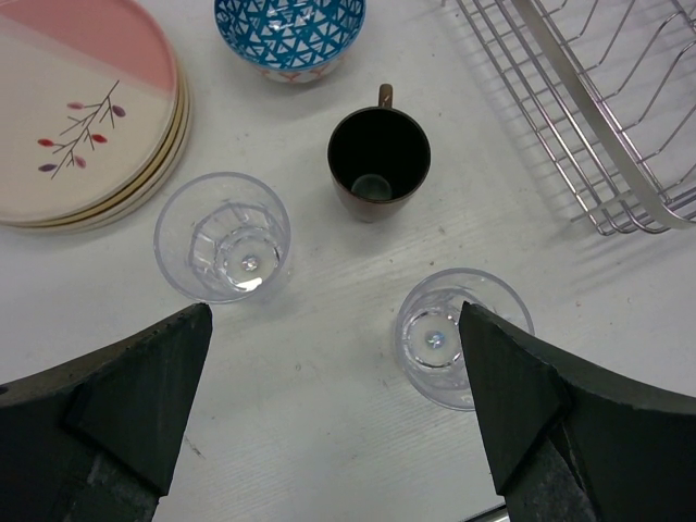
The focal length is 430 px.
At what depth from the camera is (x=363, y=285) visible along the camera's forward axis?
34.4 cm

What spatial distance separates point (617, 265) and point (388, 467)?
0.248 m

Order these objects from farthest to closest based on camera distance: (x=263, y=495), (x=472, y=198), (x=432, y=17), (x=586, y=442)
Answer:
(x=432, y=17) → (x=472, y=198) → (x=263, y=495) → (x=586, y=442)

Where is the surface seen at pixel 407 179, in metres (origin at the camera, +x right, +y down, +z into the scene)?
(0.039, -0.063, 0.316)

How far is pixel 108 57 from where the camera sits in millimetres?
339

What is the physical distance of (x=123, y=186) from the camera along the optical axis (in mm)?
316

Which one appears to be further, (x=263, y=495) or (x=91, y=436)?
(x=263, y=495)

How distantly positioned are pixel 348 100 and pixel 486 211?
15.5 centimetres

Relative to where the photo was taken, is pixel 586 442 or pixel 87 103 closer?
pixel 586 442

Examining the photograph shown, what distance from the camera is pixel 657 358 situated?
337mm

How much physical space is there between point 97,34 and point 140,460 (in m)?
0.374

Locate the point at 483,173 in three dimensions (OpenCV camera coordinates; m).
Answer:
(0.111, -0.078, 0.364)

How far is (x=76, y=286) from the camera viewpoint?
34.0 cm

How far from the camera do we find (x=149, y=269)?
34.3 centimetres

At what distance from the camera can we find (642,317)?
1.125 feet

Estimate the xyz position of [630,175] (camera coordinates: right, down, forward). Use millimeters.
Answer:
(168, -54, 256)

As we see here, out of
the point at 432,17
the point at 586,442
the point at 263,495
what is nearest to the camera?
the point at 586,442

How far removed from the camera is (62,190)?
316mm

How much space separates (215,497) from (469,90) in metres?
0.394

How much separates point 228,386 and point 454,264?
0.203m

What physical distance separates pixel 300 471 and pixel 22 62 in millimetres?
390

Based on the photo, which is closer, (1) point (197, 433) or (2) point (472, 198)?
(1) point (197, 433)

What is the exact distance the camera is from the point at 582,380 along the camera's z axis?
8.5 cm
